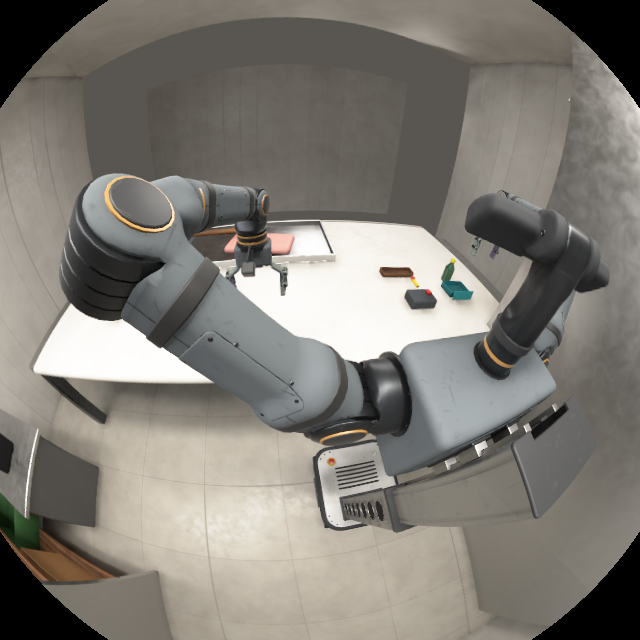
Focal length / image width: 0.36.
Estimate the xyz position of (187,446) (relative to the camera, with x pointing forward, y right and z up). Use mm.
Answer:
(1187, -870, -831)

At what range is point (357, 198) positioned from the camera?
167.04 inches

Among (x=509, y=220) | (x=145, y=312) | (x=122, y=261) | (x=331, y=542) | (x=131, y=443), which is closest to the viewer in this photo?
(x=122, y=261)

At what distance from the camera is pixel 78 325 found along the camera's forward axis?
0.740 meters

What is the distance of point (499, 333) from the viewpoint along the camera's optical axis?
0.714 ft

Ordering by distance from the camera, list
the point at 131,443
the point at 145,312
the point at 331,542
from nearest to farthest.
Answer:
1. the point at 145,312
2. the point at 331,542
3. the point at 131,443

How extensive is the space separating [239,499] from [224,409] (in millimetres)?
626

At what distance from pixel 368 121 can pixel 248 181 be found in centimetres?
254.0

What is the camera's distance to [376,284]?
106.3 centimetres

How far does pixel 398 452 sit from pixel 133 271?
35.3 centimetres

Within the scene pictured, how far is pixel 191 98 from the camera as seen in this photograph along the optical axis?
7.286 ft

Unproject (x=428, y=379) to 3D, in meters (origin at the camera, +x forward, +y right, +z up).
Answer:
(0.238, 0.124, -0.068)

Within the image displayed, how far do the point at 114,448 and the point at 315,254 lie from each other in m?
1.959

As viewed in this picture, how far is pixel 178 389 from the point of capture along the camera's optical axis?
1476 millimetres

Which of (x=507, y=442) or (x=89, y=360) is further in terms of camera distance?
(x=89, y=360)

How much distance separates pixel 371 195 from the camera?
166.19 inches

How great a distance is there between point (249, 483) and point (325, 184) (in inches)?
182.26

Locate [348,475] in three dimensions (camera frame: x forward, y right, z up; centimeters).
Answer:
(96.8, 14.2, -77.6)

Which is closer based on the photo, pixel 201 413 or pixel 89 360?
pixel 89 360

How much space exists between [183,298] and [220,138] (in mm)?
4592

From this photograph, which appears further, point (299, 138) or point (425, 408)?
point (299, 138)

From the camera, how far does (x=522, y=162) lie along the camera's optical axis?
3.896ft

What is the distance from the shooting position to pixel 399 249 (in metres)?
1.366
